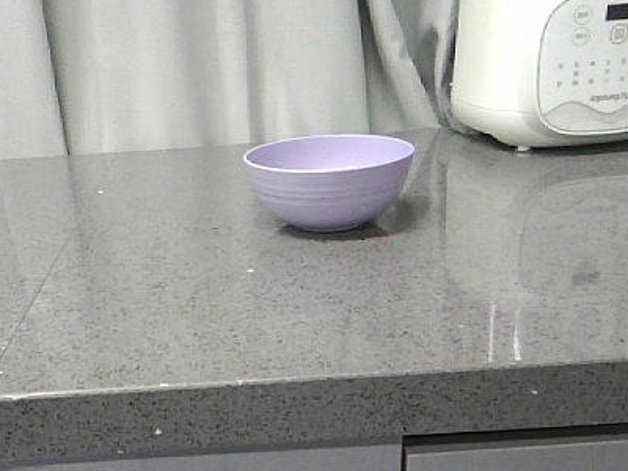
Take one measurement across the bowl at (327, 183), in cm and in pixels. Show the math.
True span ≈ 11.4 cm
Edge pixels: (255, 187), (405, 179)
Apparent span = sqrt((405 - 255)^2 + (187 - 179)^2) = 150 px
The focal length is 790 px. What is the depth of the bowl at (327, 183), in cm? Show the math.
Distance from the camera = focal length * true span / apparent span = 790 * 11.4 / 150 = 60.0 cm
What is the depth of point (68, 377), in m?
0.429
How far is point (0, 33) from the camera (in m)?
0.936
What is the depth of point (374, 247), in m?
0.590
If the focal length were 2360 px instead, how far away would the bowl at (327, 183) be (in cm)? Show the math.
Distance from the camera = focal length * true span / apparent span = 2360 * 11.4 / 150 = 179.4 cm
